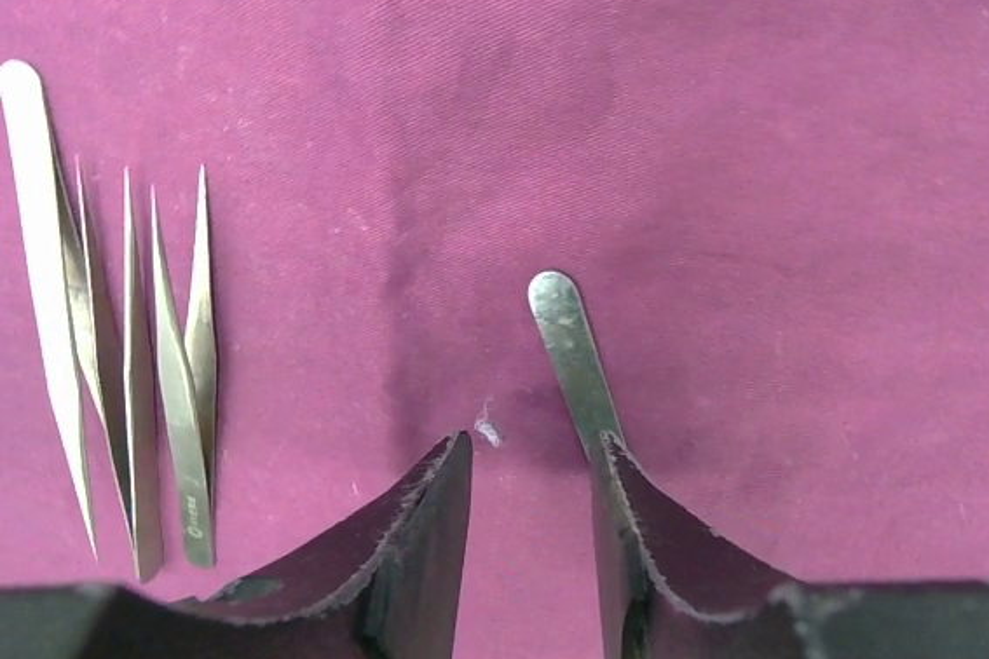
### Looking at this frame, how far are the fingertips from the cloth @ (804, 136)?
That's about 0.083 m.

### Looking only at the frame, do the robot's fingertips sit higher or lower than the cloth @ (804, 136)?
In the frame, the robot's fingertips appear lower than the cloth @ (804, 136).

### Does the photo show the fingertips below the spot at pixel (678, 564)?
No.

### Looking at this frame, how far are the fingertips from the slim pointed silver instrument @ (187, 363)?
That's about 0.099 m.

